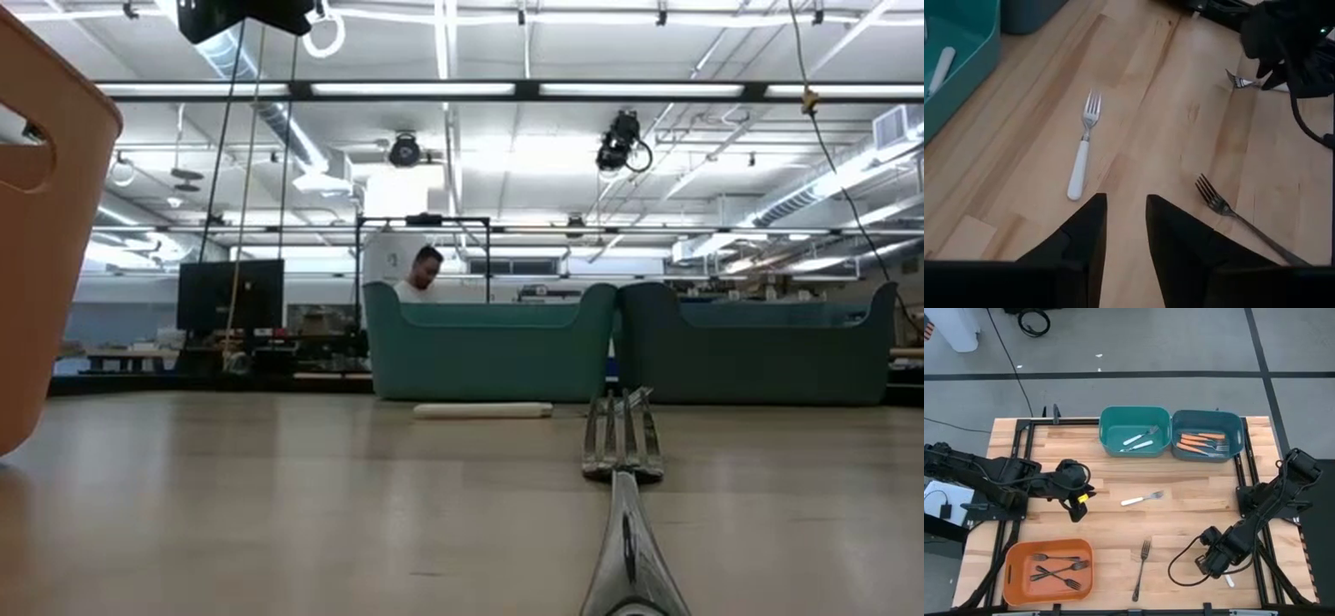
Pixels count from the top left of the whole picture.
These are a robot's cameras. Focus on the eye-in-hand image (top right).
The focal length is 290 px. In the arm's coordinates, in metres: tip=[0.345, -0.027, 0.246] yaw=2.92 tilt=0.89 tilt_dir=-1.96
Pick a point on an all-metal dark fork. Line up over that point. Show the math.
All-metal dark fork: at (1235, 215)
Spot straight below the gripper: (1071, 285)
Gap right in the picture ≈ 0.224 m
Gap up in the picture ≈ 0.094 m
Picture right, in the arm's axes = (cos(yaw), sin(yaw)) = (cos(2.92), sin(2.92)) = (-0.976, 0.220)
Picture up, in the arm's axes = (-sin(yaw), cos(yaw)) = (-0.220, -0.976)
Move = gap right × picture right + gap up × picture up = 0.224 × (-0.976, 0.220) + 0.094 × (-0.220, -0.976) = (-0.239, -0.042) m
New position = tip + move = (0.345, -0.027) + (-0.239, -0.042) = (0.106, -0.069) m
Length of the move = √((-0.239)² + (-0.042)²) = 0.243 m
Lined up before the move (within 0.02 m)? 0.243 ≥ 0.02, so no
